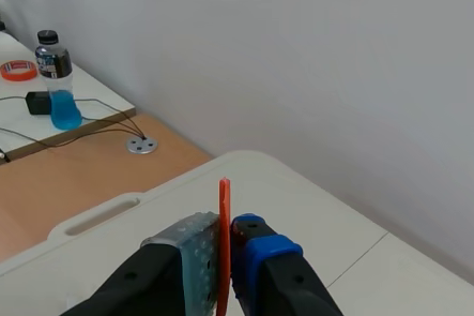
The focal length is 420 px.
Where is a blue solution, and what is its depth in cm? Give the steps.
Pixel: (66, 118)
Opposite edges: (65, 90), (67, 128)
Span in pixels = √((67 - 65)² + (128 - 90)²) = 38 px
Physical span ≈ 9.0 cm
Distance = focal length × physical span / span in pixels = 420 × 9.0 / 38 = 99.5 cm
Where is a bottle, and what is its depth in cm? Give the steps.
Pixel: (55, 68)
Opposite edges: (47, 30), (67, 129)
Span in pixels = √((67 - 47)² + (129 - 30)²) = 101 px
Physical span ≈ 22.3 cm
Distance = focal length × physical span / span in pixels = 420 × 22.3 / 101 = 92.7 cm
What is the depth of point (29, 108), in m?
1.009
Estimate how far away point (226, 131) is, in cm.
92.6
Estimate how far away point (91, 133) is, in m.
1.012
